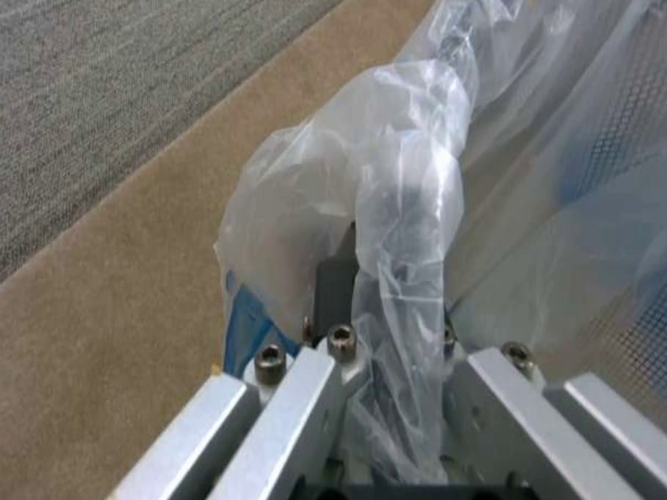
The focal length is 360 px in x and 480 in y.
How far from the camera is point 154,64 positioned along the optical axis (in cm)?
56.3

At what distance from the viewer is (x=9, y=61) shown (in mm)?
479

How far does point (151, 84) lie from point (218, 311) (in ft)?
0.976

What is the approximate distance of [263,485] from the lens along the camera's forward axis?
61mm

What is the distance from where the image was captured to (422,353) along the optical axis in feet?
0.320

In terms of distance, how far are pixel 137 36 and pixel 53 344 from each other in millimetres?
384

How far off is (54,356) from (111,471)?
11.3 centimetres

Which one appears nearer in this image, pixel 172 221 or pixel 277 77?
pixel 172 221

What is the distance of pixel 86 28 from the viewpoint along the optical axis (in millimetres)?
541

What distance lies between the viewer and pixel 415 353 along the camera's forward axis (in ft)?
0.320

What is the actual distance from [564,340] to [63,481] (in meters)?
0.445

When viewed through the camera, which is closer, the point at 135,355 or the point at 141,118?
the point at 135,355

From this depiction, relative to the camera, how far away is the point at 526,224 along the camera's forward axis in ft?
0.677

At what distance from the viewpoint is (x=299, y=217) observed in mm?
147

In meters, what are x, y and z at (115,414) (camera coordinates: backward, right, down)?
(-0.380, -0.234, 0.133)

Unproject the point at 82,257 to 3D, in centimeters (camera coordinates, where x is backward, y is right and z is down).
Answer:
(-42.3, -29.8, 0.7)

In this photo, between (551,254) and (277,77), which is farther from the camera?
(277,77)
